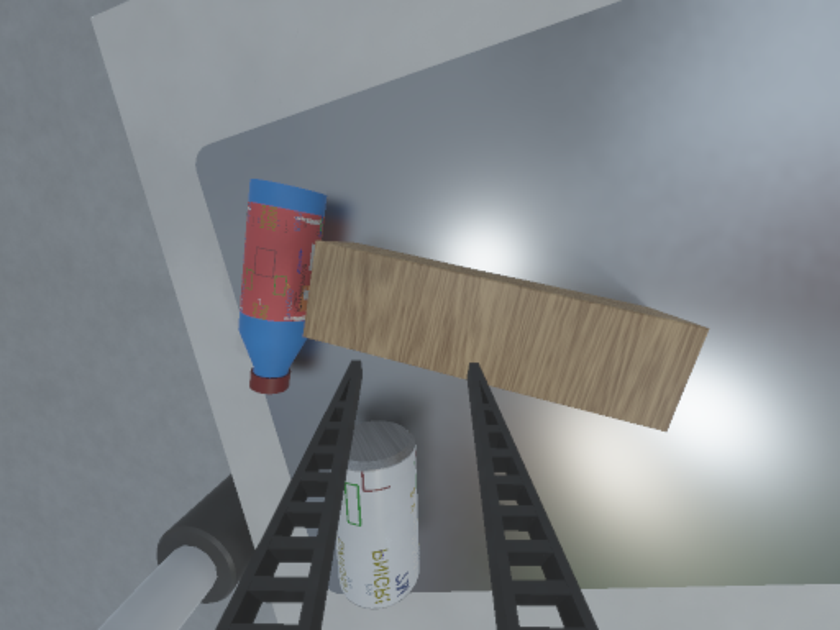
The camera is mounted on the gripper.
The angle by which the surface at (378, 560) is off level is 18°.
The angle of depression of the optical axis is 75°.
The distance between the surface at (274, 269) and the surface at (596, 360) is 21 cm.
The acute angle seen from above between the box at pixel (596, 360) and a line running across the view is 12°.
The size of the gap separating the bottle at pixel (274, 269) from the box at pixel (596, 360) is 2 cm.
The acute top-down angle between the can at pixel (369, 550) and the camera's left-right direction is 88°.
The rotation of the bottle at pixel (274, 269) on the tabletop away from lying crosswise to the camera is 79°.
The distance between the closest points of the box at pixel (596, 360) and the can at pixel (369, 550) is 7 cm.
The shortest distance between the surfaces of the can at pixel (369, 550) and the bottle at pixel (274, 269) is 5 cm.
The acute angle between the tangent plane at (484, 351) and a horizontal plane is 0°.
